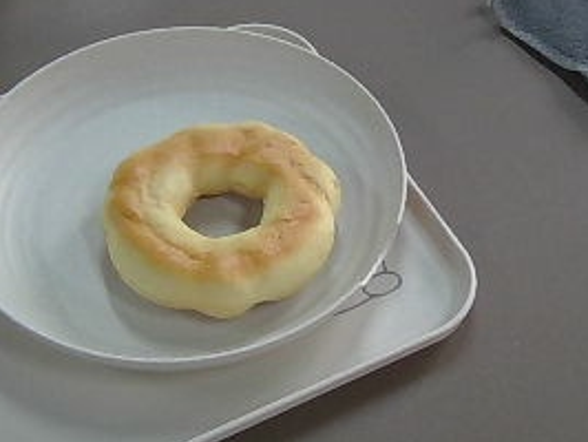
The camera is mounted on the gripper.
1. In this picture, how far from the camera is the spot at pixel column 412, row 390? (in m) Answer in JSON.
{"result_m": 0.428}
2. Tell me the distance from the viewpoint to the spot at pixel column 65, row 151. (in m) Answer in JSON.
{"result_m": 0.512}
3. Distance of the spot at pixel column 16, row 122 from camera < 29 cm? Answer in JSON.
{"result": false}
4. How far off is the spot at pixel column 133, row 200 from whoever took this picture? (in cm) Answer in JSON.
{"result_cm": 45.6}
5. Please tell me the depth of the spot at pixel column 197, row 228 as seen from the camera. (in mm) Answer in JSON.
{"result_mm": 475}
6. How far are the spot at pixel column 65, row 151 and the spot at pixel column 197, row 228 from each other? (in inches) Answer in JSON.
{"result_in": 3.3}
